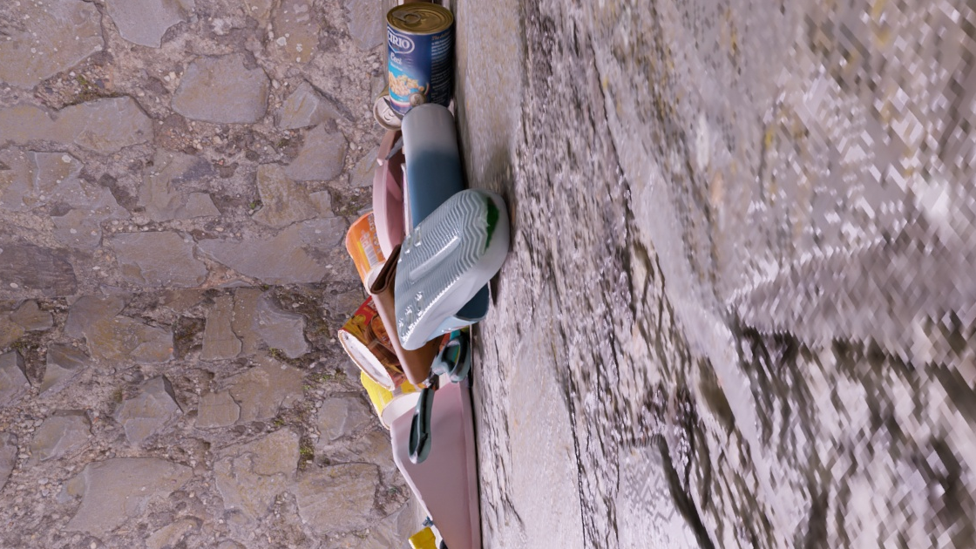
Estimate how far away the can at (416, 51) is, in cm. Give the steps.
Opposite edges: (403, 4), (403, 115)
Physical span across the view ≈ 13.0 cm
Apparent span = 115 − 4 = 111 px
Focal length ≈ 800 px
Depth = focal length × physical span ÷ apparent span = 800 × 13.0 ÷ 111 = 93.7 cm
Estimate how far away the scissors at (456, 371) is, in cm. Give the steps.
Opposite edges: (469, 331), (408, 452)
Physical span across the view ≈ 15.6 cm
Apparent span = √((469 − 408)² + (452 − 331)²) = 136 px
Depth = focal length × physical span ÷ apparent span = 800 × 15.6 ÷ 136 = 91.8 cm
